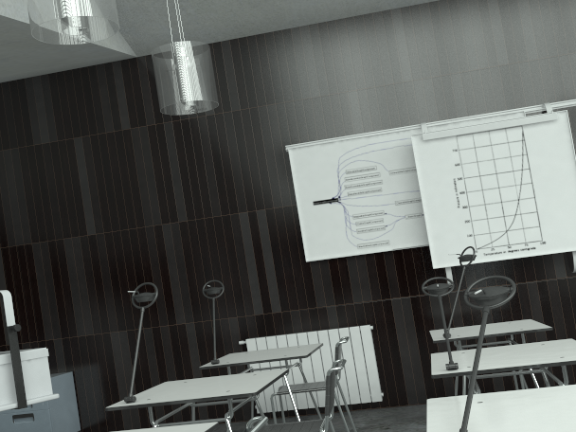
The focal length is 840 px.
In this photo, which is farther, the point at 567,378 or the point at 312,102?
the point at 312,102

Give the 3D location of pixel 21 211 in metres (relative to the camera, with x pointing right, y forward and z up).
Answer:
(-2.40, 7.48, 0.04)

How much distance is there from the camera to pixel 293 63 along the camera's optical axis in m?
7.20

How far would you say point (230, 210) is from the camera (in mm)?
7167

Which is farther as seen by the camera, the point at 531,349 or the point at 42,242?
the point at 42,242

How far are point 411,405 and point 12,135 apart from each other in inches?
167

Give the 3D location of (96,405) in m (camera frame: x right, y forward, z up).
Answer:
(-1.69, 7.27, -1.66)

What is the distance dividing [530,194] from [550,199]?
158mm

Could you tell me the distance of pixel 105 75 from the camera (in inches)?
294

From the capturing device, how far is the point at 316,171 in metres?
7.03

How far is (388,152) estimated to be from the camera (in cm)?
695

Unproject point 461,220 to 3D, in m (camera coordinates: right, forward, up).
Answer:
(1.36, 6.63, -0.04)

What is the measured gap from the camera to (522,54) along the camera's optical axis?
272 inches

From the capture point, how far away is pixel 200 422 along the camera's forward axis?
3.78 metres

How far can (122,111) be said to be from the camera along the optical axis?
7.41 meters

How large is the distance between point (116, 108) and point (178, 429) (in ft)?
16.5

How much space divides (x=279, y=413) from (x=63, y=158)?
294 cm

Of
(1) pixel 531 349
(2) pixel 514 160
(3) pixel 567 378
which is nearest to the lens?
(3) pixel 567 378

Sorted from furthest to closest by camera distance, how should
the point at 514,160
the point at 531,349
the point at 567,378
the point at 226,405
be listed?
the point at 226,405 > the point at 514,160 > the point at 531,349 > the point at 567,378

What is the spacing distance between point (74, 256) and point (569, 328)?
4.20 m

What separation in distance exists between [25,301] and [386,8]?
13.3ft

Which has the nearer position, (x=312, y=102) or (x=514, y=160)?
(x=514, y=160)

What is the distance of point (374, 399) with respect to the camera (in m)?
6.80
